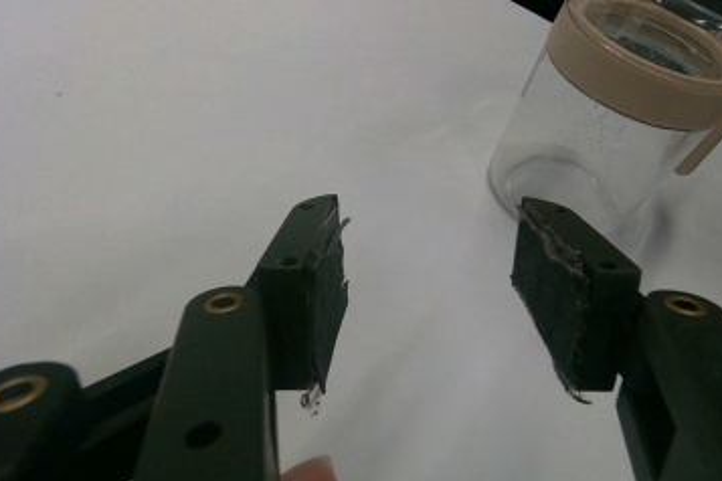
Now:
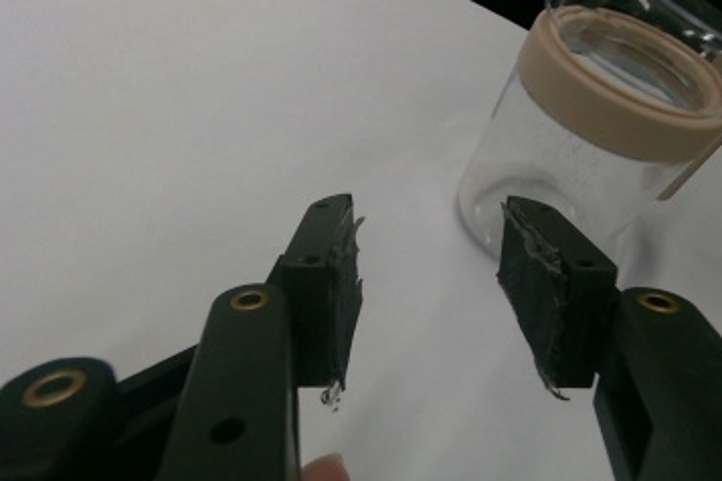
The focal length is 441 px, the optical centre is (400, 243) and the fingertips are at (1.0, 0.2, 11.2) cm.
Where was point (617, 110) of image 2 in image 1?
[641, 79]
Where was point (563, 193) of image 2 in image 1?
[586, 167]
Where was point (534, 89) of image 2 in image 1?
[563, 65]
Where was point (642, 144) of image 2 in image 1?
[664, 111]
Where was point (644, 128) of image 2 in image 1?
[667, 94]
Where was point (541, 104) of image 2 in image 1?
[569, 77]
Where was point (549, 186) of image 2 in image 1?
[573, 162]
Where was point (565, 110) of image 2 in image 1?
[592, 81]
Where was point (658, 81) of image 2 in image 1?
[677, 57]
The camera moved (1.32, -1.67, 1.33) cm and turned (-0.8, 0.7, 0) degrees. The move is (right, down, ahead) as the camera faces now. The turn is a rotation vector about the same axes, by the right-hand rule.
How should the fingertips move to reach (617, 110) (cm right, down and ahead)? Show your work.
Match in image 1: (641, 79)
Lens distortion: small
Without the rotation = (641, 79) rotated by (0.8, -0.7, 0) degrees = (635, 73)
Parallax in y = 73 - 110 = -37 px
Pixels from centre = 73 - 243 = -170 px
Depth = (focal length * move down - pixels from centre * move ahead) / parallax = (441 * (-1.67) - (-170) * 1.33) / (-37) = (-736.47 - (-226.1)) / (-37) = -510.37 / (-37) = 13.8 cm
Right of the camera = (x - centre x) * depth / focal length = (617 - 400) * 13.8 / 441 = 6.8 cm
Down from the camera = (y - centre y) * depth / focal length = (110 - 243) * 13.8 / 441 = -4.2 cm
Offset = (right, down, depth) - fingertips = (6.8, -4.2, 13.8) - (1.0, 0.2, 11.2) = (5.8, -4.4, 2.6) cm
If I closed now, would that point be between the fingertips? no
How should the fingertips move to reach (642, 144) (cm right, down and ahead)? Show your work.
Match in image 1: (664, 111)
Lens distortion: small
Without the rotation = (664, 111) rotated by (0.8, -0.7, 0) degrees = (658, 105)
Parallax in y = 105 - 144 = -39 px
Pixels from centre = 105 - 243 = -138 px
Depth = (focal length * move down - pixels from centre * move ahead) / parallax = (441 * (-1.67) - (-138) * 1.33) / (-39) = (-736.47 - (-183.54)) / (-39) = -552.93 / (-39) = 14.2 cm
Right of the camera = (x - centre x) * depth / focal length = (642 - 400) * 14.2 / 441 = 7.8 cm
Down from the camera = (y - centre y) * depth / focal length = (144 - 243) * 14.2 / 441 = -3.2 cm
Offset = (right, down, depth) - fingertips = (7.8, -3.2, 14.2) - (1.0, 0.2, 11.2) = (6.8, -3.4, 3.0) cm
If I closed now, would that point be between the fingertips? no
